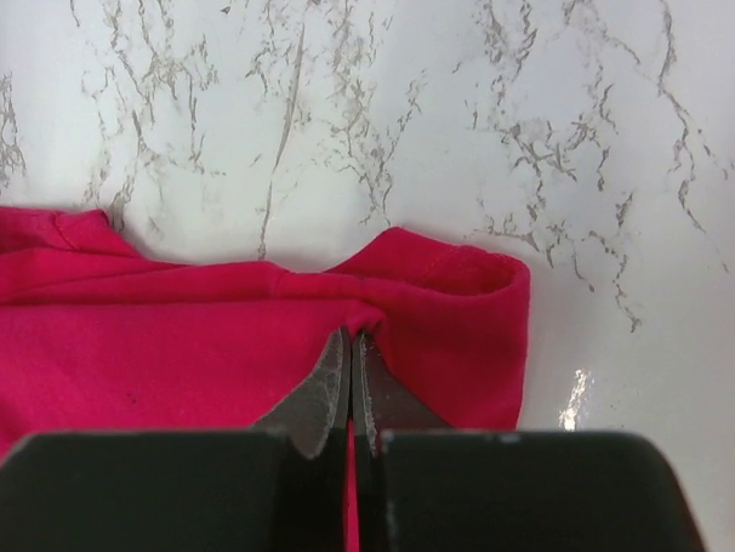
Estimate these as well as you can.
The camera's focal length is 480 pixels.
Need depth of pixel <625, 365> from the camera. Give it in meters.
about 0.14 m
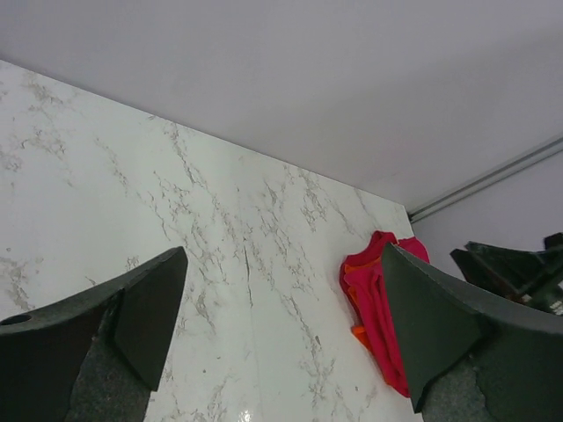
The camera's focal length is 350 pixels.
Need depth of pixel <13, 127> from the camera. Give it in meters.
about 0.36 m
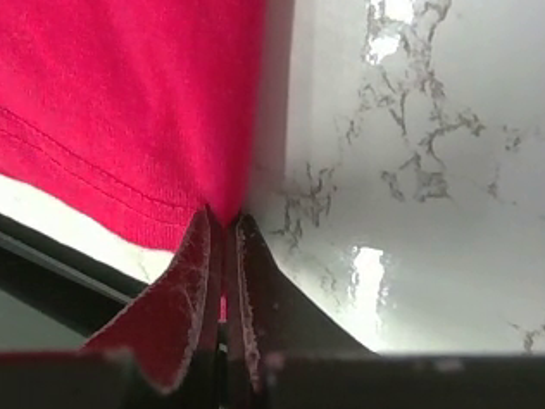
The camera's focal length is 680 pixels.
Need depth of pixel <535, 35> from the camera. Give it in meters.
about 0.10 m
